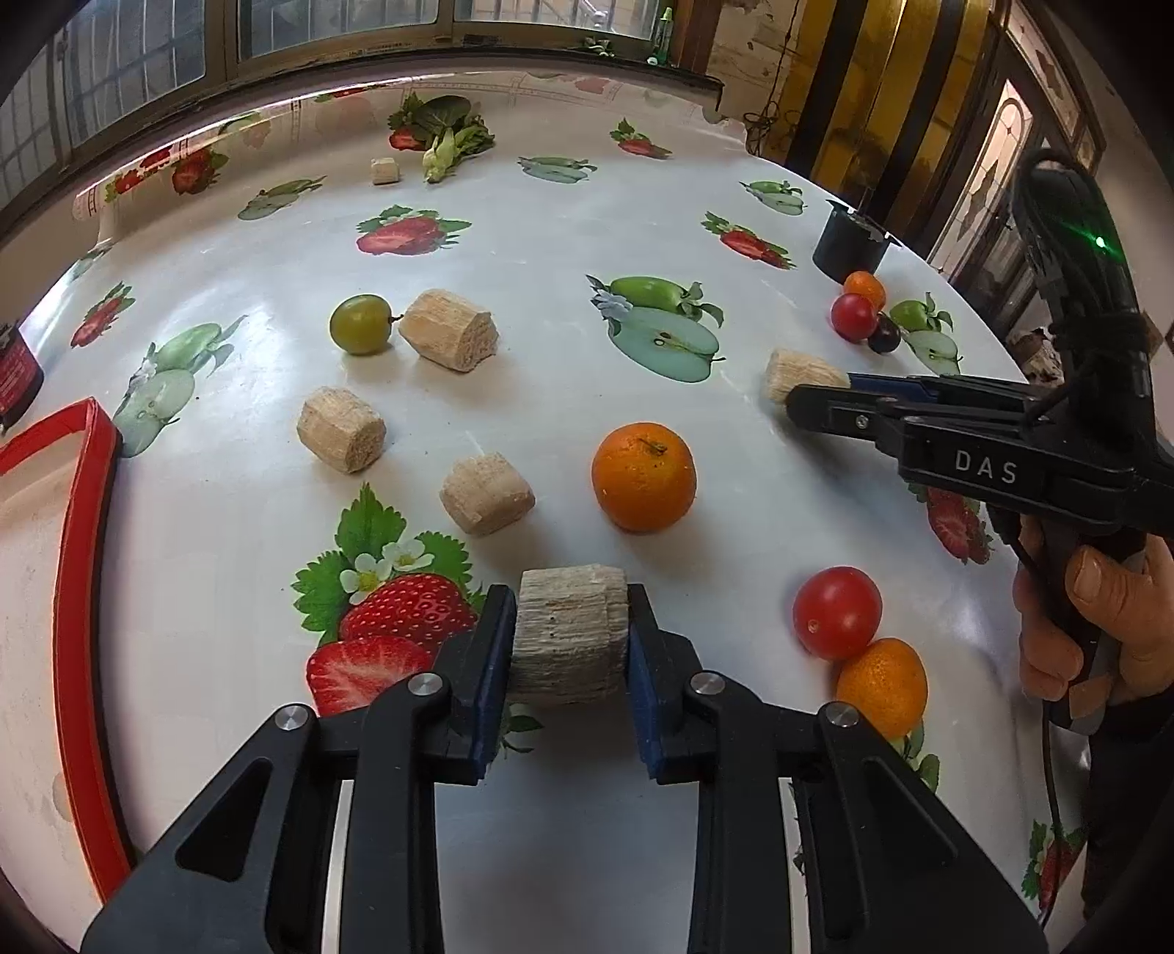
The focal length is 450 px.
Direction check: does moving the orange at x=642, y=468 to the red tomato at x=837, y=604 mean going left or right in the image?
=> right
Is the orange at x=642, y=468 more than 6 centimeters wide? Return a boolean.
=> false
